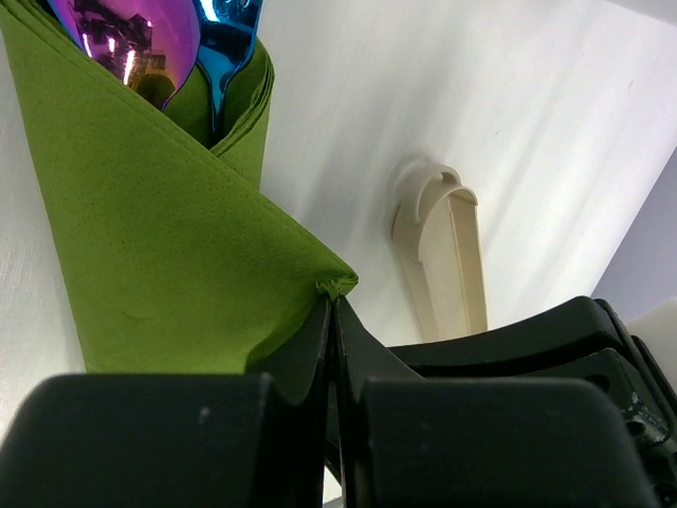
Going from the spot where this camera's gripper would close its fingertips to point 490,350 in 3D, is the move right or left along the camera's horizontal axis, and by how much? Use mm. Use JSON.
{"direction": "right", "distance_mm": 55}

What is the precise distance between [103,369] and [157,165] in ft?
0.256

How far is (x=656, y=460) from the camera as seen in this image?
0.102 m

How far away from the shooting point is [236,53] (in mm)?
119

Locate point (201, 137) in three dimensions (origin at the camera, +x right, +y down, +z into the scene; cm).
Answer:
(-4.1, -3.6, 12.4)

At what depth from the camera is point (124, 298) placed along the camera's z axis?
130mm

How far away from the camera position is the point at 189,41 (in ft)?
0.361

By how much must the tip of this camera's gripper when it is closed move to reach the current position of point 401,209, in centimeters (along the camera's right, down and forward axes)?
(3.5, -4.3, 6.5)

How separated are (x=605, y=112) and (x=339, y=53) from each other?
0.276 meters

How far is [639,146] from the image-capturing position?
415 mm

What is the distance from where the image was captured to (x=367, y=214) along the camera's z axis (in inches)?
8.16

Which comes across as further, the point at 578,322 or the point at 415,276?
the point at 415,276

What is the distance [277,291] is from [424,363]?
0.058 meters

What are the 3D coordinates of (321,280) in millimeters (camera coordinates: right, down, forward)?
(-6, 9, 144)

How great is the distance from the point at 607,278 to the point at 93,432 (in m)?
0.730

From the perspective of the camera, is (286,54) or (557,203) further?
(557,203)

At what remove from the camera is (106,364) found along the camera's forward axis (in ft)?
0.468

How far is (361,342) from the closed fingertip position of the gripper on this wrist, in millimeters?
49

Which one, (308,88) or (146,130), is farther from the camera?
(308,88)

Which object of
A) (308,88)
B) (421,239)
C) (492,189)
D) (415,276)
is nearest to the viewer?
(308,88)

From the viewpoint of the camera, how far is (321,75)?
15.8cm

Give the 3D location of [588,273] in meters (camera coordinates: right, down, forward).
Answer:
(0.301, 0.021, 0.497)

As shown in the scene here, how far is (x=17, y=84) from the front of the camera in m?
0.101

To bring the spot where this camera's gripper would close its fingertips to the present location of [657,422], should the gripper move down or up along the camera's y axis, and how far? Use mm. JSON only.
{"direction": "down", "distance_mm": 22}

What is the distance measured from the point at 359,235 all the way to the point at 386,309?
0.065m

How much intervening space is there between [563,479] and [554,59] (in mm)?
285

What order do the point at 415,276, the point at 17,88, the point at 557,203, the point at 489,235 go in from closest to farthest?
the point at 17,88, the point at 415,276, the point at 489,235, the point at 557,203
